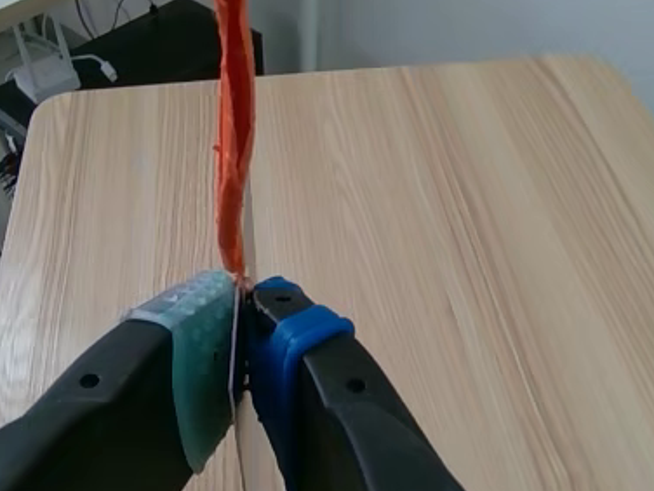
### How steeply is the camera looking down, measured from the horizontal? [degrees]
47°.

